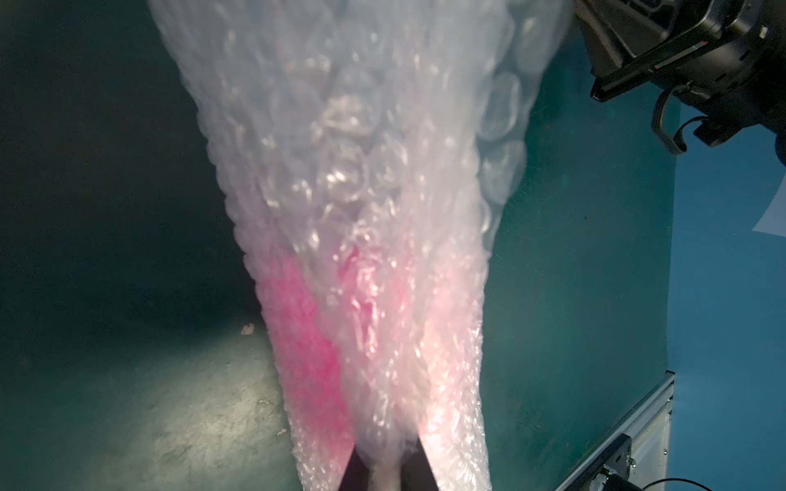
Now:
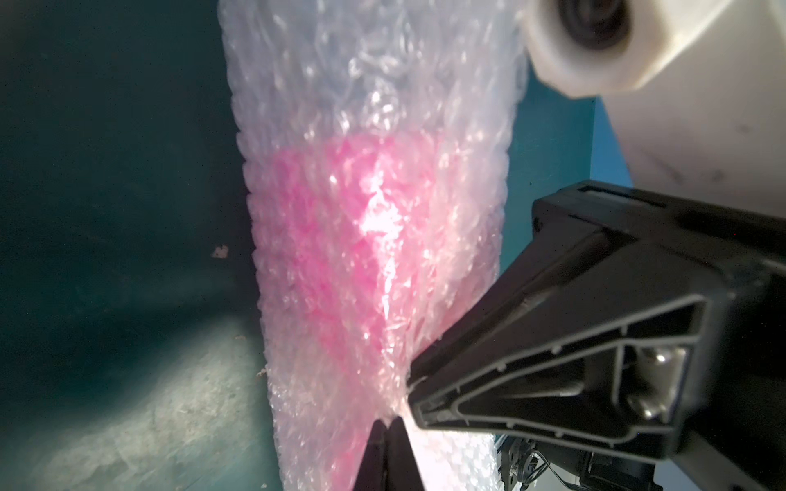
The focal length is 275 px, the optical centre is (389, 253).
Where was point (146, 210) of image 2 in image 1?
[191, 302]
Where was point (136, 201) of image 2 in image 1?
[185, 296]
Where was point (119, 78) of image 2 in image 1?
[175, 203]
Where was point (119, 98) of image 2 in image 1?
[175, 218]
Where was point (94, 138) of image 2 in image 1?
[156, 252]
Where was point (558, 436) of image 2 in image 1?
moved
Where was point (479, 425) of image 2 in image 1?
moved
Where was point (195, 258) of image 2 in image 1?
[229, 337]
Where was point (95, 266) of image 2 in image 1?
[153, 350]
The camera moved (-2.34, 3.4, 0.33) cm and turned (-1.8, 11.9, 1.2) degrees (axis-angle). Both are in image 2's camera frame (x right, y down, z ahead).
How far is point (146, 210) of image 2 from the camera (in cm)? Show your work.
Same point in image 1: (191, 302)
Lens distortion: small
Without the rotation = (191, 302) rotated by (1.8, -11.9, -1.2) degrees = (90, 308)
Parallax in y = 308 - 210 = 98 px
Pixels from centre = 308 - 253 = 55 px
Depth = (focal length × move down - pixels from centre × move ahead) / parallax = (275 × 3.4 - 55 × 0.33) / 98 = (935 - 18.15) / 98 = 916.85 / 98 = 9.4 cm
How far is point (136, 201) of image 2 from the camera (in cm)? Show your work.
Same point in image 1: (185, 296)
Lens distortion: small
Without the rotation = (185, 296) rotated by (1.8, -11.9, -1.2) degrees = (81, 301)
Parallax in y = 301 - 201 = 100 px
Pixels from centre = 301 - 253 = 48 px
Depth = (focal length × move down - pixels from centre × move ahead) / parallax = (275 × 3.4 - 48 × 0.33) / 100 = (935 - 15.84) / 100 = 919.16 / 100 = 9.2 cm
